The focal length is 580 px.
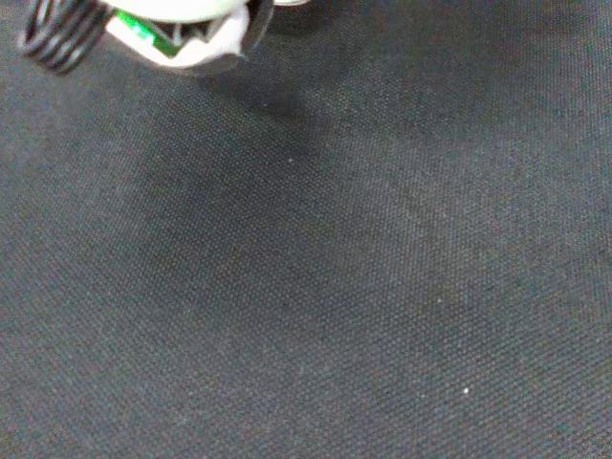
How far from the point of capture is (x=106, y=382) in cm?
9.6

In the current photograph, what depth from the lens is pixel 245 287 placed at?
0.103 meters

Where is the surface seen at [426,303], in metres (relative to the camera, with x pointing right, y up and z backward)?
(0.020, -0.013, -0.100)

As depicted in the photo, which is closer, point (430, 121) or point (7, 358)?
point (7, 358)

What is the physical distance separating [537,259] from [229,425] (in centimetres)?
6.0

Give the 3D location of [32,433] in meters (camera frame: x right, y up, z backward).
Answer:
(-0.043, -0.032, -0.092)

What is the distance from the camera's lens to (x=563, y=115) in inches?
4.72

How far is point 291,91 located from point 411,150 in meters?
0.029

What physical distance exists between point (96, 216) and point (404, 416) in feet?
0.220

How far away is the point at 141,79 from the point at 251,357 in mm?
68

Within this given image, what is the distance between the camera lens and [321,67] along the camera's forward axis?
12.9 centimetres

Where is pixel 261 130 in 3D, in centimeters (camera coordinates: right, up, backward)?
(-1.0, 2.1, -12.1)

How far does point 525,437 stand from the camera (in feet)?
0.293

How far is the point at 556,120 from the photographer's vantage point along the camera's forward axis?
119 millimetres

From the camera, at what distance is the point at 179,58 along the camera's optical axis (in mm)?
105

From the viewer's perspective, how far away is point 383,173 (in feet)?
0.375

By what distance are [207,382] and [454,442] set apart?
0.040 m

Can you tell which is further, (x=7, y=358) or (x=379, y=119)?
(x=379, y=119)

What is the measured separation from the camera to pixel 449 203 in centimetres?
11.0

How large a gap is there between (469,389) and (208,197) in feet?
0.191

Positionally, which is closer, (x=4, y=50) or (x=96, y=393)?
(x=96, y=393)
